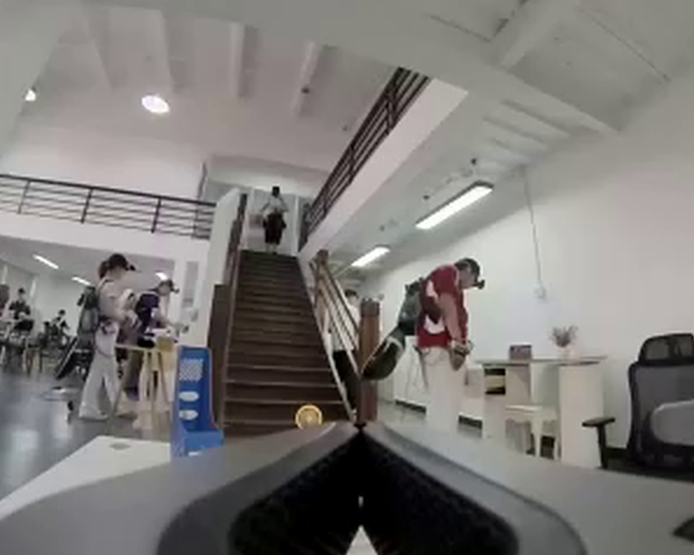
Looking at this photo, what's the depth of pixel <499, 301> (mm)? Around 3467 mm.
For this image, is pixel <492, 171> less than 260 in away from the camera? Yep.
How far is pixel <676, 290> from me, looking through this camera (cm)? Somewhere near 177.6 cm.
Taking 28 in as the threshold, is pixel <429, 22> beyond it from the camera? Yep.
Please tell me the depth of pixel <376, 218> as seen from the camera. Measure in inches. Looks like 171.4 in.
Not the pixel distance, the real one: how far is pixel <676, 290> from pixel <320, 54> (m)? It's about 6.890 m.
